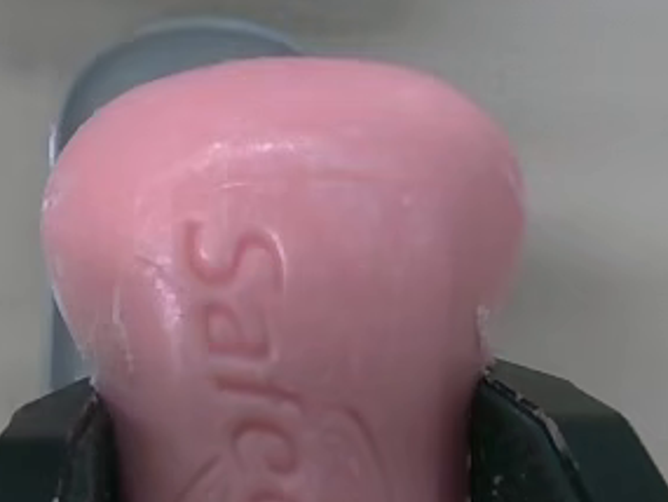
The distance from the camera to the spot at [207, 428] is 3.2 inches.
As far as I can tell, the spot at [22, 489] is 2.7 inches from the camera.
The spot at [200, 118] and the spot at [207, 428] are 1.1 inches apart.
The distance from the camera to the spot at [200, 118] is 3.4 inches.
From where the picture was taken, the spot at [453, 141] is about 3.5 inches away.
